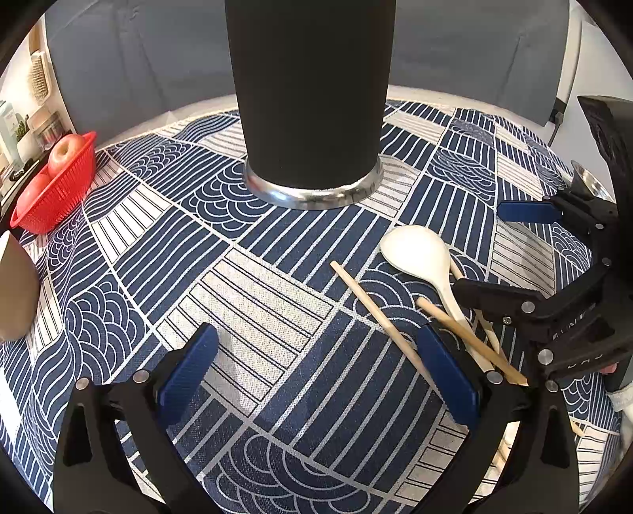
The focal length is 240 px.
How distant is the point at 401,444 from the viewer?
82mm

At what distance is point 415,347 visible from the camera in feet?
0.360

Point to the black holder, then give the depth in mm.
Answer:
[311, 91], 105 mm

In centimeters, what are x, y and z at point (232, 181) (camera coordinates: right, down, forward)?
(-6.9, -6.3, 18.7)

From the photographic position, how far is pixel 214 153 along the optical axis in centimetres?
21.7

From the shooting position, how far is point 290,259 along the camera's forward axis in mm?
141

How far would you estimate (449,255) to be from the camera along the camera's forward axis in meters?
0.129

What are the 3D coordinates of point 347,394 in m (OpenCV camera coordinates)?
(0.015, 0.063, 0.098)

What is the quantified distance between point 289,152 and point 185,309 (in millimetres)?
112

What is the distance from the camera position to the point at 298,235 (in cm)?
15.2

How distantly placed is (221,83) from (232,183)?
270mm

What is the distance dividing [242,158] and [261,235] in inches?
3.98

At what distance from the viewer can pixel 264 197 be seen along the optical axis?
0.556ft

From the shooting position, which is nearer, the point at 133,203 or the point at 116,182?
the point at 133,203

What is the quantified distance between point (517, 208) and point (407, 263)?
0.120 meters

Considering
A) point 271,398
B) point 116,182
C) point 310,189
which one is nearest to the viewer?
point 271,398

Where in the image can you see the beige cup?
(14,292)

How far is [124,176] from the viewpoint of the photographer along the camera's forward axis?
21.0 cm

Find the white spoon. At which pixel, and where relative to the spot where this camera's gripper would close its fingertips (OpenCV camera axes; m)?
[419,257], offset (0.057, -0.035, -0.004)

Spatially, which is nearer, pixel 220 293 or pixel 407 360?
pixel 407 360

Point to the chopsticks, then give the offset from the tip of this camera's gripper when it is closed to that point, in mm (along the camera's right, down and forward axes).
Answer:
(379, 314), offset (33, -6, -12)
